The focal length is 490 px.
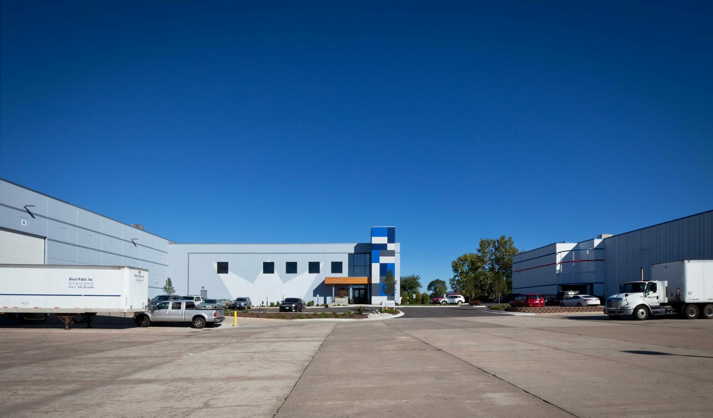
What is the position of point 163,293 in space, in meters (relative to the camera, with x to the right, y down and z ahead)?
(-26.06, 11.39, 66.12)

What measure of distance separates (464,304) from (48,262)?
55.5 metres

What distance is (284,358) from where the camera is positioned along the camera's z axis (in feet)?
49.9

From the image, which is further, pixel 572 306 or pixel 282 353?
pixel 572 306

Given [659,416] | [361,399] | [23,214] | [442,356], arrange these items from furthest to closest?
[23,214] → [442,356] → [361,399] → [659,416]

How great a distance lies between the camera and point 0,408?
8.77m

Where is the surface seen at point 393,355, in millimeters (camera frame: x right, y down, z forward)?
(1149, 4562, 15188)

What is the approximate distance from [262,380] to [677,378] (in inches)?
354

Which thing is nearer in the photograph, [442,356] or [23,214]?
[442,356]

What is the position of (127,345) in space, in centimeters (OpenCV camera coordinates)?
(-942, 561, 2016)

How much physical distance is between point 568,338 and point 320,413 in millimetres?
15023

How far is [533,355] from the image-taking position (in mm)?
14312

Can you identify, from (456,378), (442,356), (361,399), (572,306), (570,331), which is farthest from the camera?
(572,306)

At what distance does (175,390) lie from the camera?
10.2m

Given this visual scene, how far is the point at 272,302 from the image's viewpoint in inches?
2741

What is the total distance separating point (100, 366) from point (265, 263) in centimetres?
5870

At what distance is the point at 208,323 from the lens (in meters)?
31.7

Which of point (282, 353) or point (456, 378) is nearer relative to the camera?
point (456, 378)

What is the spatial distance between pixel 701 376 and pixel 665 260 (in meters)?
45.6

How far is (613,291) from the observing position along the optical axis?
60.8 meters

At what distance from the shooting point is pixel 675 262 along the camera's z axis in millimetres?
32344

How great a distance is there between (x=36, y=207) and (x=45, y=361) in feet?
100

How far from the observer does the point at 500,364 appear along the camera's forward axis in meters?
12.8
